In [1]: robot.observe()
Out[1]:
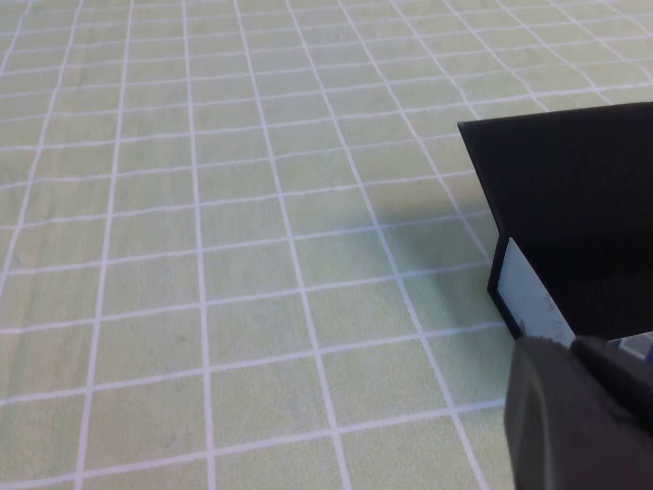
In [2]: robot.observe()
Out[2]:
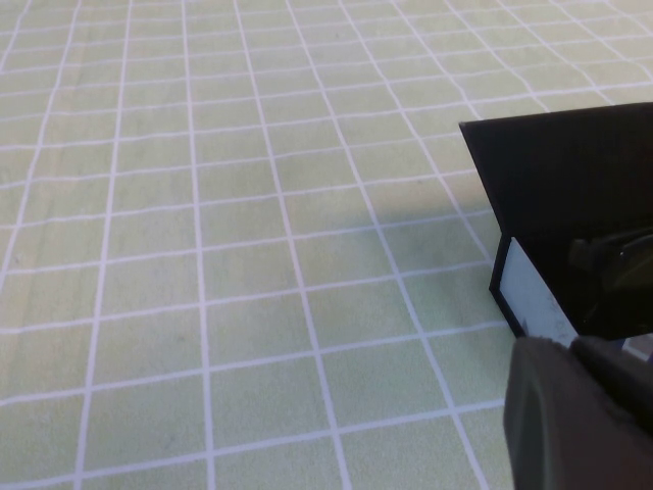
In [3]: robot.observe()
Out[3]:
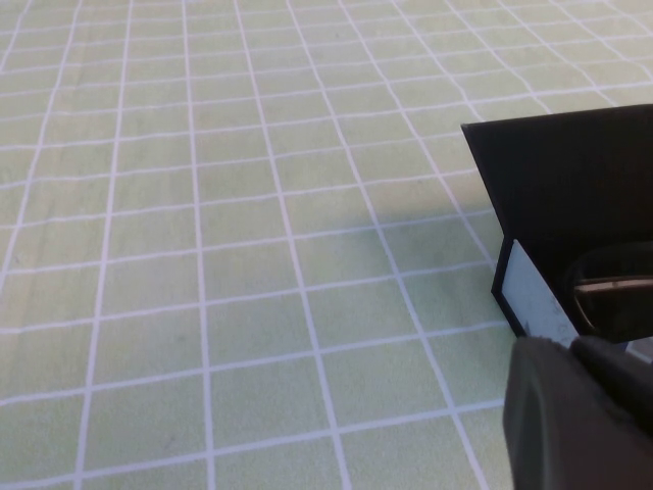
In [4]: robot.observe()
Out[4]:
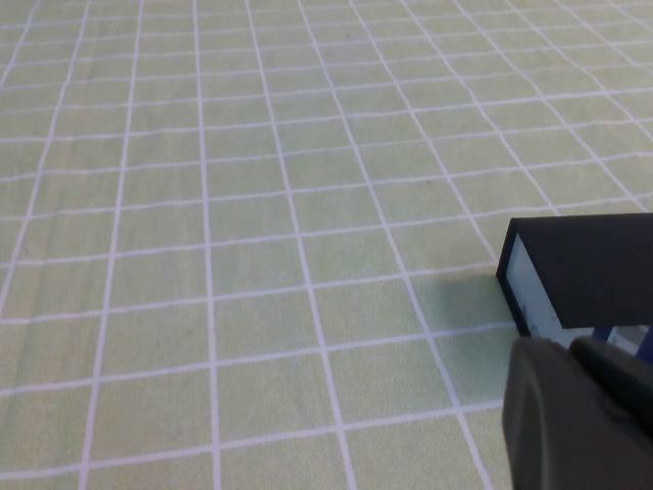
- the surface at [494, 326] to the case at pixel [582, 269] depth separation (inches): 1.6
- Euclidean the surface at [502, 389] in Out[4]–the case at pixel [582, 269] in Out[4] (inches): 2.4
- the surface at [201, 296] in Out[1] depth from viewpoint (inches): 12.1
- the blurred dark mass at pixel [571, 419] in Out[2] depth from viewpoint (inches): 3.2
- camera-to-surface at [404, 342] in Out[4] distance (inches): 11.2
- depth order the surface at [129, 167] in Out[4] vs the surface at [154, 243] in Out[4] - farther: surface at [129, 167] in Out[4]
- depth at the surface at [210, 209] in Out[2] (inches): 14.1
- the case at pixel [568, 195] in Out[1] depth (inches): 10.3
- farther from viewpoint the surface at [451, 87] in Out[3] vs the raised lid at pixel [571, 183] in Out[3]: surface at [451, 87] in Out[3]
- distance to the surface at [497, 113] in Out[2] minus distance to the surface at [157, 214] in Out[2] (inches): 3.1
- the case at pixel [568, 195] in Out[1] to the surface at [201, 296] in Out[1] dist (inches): 7.0
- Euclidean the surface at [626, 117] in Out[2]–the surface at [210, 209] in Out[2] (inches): 8.6
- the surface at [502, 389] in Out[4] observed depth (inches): 10.4
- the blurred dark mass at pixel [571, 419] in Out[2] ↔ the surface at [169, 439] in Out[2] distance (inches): 7.8
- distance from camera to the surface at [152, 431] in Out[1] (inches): 9.9
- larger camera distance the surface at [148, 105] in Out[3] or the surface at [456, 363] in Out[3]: surface at [148, 105] in Out[3]
